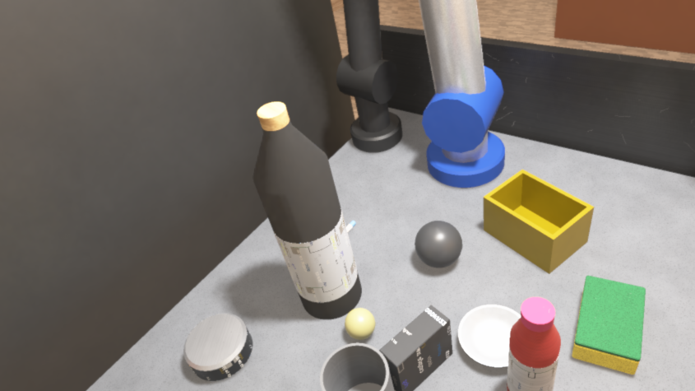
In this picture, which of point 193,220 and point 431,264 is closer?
point 431,264

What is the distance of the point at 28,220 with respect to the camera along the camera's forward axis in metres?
0.65

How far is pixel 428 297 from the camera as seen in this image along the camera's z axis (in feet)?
2.26

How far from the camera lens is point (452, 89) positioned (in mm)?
745

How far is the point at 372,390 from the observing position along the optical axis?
0.60 m

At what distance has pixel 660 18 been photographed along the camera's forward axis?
2100 mm

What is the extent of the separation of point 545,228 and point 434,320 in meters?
0.27

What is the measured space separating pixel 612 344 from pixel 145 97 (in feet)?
2.25

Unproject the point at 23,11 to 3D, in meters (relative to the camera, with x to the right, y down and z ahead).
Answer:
(-0.373, -0.212, 0.580)

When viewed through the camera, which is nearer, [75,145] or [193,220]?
[75,145]

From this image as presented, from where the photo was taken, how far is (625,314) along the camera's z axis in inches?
22.77

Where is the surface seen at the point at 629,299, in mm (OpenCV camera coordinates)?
(333, 122, 592)

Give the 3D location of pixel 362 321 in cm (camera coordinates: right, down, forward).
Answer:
(1.9, 15.8, 63.5)

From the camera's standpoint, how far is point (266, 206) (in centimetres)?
56.8

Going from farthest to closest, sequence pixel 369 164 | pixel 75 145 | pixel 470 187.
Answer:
pixel 369 164 → pixel 470 187 → pixel 75 145

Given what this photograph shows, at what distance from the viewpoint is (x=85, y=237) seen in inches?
28.43

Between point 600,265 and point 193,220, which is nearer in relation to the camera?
point 600,265

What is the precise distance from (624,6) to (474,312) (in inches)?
81.65

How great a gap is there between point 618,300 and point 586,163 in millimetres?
301

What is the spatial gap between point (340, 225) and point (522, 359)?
249mm

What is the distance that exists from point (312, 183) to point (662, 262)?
0.48 meters

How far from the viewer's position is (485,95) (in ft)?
2.50

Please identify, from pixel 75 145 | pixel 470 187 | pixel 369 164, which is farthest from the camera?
pixel 369 164
